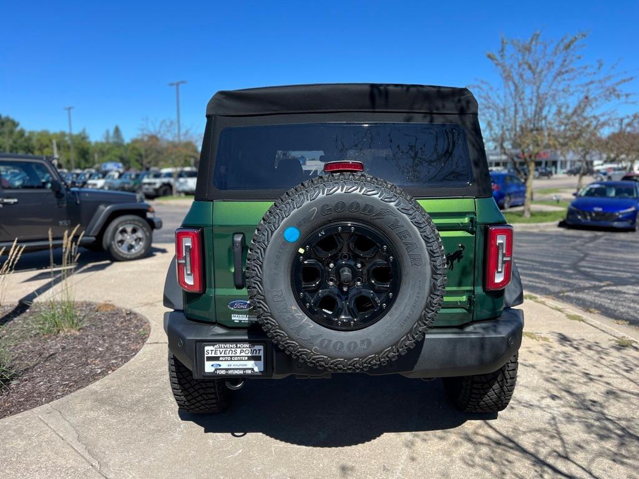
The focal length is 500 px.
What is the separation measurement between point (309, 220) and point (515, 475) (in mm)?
1756

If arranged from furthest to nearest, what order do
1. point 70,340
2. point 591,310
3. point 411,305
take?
1. point 591,310
2. point 70,340
3. point 411,305

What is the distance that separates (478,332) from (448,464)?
761 mm

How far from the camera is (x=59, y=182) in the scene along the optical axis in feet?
26.5

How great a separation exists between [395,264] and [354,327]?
363 millimetres

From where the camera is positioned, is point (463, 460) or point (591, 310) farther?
point (591, 310)

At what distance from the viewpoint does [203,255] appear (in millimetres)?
2766

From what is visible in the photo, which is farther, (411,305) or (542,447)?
(542,447)

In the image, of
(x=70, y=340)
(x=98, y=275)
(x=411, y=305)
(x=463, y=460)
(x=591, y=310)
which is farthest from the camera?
(x=98, y=275)

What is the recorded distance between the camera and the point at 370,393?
12.2 ft

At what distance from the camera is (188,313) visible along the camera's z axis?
2.88m

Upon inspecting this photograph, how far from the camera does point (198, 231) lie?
274 centimetres

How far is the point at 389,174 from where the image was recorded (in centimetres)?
286

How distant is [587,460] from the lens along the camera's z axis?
2.79 meters

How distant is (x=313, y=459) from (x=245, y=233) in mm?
1341

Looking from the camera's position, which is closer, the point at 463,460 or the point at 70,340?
the point at 463,460

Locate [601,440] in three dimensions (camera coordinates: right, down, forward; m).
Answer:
(1.69, 1.20, 2.99)

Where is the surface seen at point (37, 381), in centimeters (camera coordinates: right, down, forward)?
(-222, 112, 393)

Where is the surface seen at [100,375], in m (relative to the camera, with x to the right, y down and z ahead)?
(-1.78, 1.10, 4.07)

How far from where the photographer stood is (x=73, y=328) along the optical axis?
5.01 m

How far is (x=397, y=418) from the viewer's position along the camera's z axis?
333 centimetres

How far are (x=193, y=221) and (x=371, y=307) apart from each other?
109cm

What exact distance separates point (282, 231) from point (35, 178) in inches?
281
